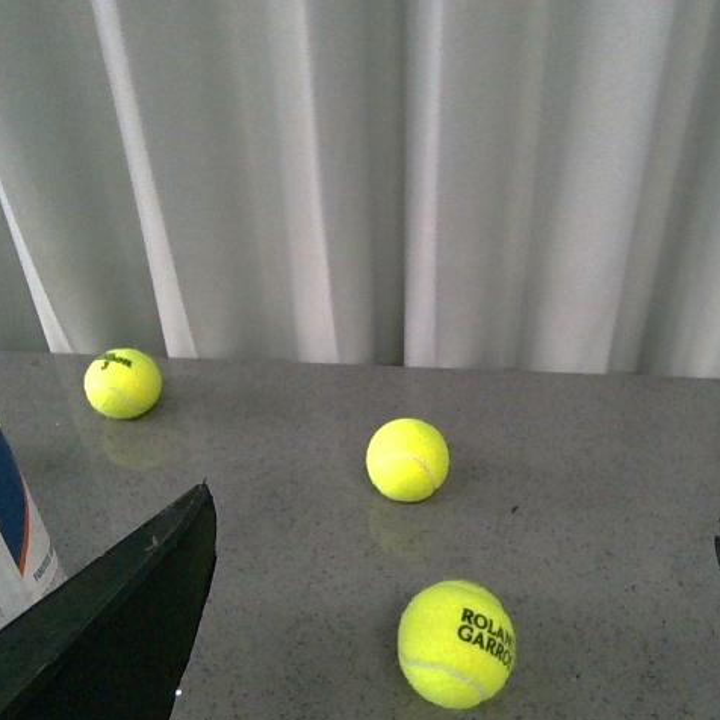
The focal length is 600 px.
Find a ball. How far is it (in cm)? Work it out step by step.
Pixel: (456, 636)
Opposite edges: (398, 644), (515, 644)
Size in pixels = 515 - 398 = 117 px
Actual size ≈ 6.5 cm
Depth = focal length · actual size / size in pixels = 600 · 6.5 / 117 = 33.3 cm
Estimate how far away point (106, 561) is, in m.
0.077
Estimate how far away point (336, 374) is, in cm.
69.6
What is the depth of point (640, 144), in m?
0.557
